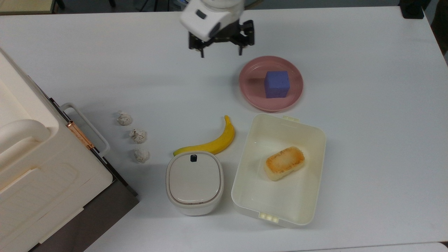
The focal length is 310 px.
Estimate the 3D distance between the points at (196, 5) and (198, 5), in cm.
0.5
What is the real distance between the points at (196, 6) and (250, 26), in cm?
15.2
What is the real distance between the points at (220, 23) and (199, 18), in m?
0.040
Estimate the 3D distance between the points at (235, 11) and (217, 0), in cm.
4.6
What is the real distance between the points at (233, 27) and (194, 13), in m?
0.095
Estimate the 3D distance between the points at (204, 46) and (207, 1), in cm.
17.1
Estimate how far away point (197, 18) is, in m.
0.561
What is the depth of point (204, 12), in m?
0.559
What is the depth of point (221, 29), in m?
0.619
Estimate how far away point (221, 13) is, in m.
0.555
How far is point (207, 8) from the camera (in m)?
0.558
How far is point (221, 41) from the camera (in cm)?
70.1
